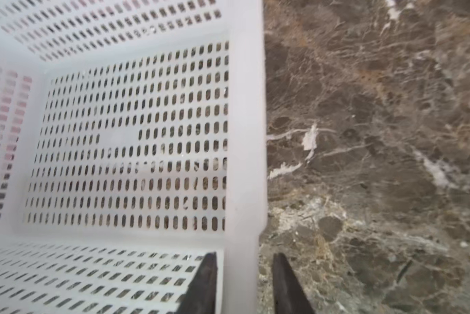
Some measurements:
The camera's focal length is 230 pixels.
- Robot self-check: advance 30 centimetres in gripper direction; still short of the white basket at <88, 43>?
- No
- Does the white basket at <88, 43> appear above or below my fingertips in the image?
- Above
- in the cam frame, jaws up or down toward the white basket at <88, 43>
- Up
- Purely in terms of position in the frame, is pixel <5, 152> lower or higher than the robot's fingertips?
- Higher
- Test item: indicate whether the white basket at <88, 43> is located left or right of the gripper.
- Left
